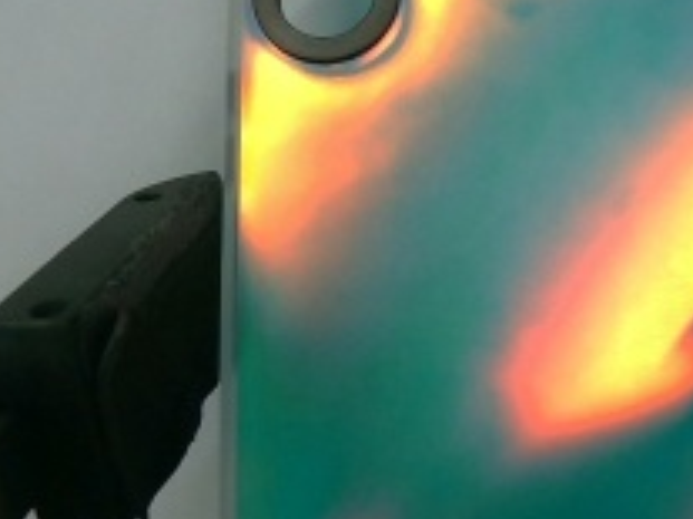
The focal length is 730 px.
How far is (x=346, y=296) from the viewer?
0.285ft

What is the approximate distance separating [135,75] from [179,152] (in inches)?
0.64

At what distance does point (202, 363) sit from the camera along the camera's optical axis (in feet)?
0.29

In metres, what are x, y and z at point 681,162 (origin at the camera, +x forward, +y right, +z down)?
(0.084, 0.041, -0.012)

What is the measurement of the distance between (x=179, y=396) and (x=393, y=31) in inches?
1.97

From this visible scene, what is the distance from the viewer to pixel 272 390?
8.6cm

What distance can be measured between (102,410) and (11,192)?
0.07 meters

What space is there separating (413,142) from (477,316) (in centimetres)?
2.2

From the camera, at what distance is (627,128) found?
0.09 meters

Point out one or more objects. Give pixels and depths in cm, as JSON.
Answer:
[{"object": "phone case", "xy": [513, 282], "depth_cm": 8.5}]

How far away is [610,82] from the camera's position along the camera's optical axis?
86mm

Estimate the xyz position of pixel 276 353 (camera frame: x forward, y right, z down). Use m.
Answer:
(0.087, -0.008, 0.011)

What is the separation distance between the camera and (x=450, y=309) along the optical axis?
3.36 inches

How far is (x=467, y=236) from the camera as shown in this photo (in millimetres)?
86

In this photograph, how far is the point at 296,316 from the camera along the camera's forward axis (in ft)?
0.29
